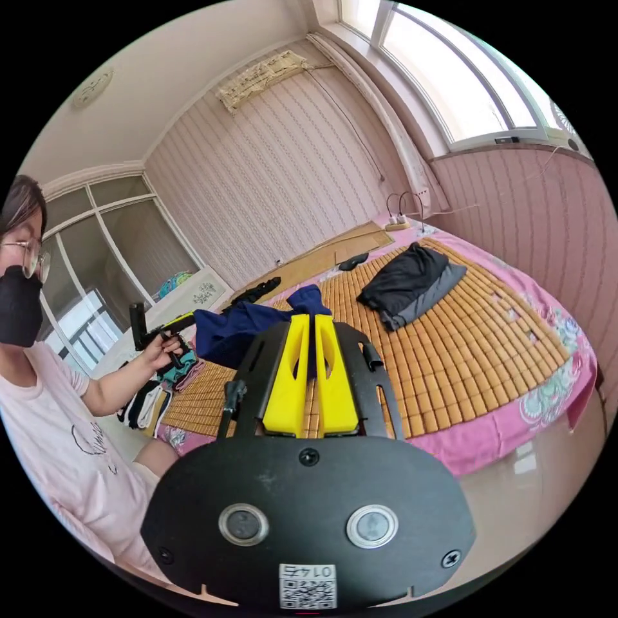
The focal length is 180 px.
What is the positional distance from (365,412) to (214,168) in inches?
99.93

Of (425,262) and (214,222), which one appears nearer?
(425,262)

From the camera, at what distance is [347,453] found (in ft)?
0.14

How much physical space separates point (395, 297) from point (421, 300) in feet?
0.29

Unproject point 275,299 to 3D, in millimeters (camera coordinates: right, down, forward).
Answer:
(-236, -107, 1222)

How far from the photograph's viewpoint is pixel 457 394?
24.8cm

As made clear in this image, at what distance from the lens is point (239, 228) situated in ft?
6.27

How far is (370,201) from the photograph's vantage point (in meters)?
1.59

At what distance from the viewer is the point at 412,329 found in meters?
0.43

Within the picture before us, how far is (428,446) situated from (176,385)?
4.006ft

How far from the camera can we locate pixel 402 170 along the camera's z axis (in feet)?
4.30

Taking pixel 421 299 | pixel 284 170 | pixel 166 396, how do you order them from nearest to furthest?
pixel 421 299
pixel 166 396
pixel 284 170

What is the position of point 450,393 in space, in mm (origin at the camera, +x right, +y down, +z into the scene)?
(266, 148, 261)

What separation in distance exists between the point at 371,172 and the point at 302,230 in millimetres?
975

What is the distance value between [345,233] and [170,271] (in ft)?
8.25

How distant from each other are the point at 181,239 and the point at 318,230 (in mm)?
1832

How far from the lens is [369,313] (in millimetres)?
591

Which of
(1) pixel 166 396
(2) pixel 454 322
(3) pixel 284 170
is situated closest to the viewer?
(2) pixel 454 322

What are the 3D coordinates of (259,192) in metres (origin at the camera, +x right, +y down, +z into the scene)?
(-0.558, -1.339, 1.665)

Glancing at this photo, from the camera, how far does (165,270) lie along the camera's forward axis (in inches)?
85.83

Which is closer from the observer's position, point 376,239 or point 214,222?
point 376,239

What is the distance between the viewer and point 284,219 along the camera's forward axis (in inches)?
71.68

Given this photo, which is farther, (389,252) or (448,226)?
(448,226)
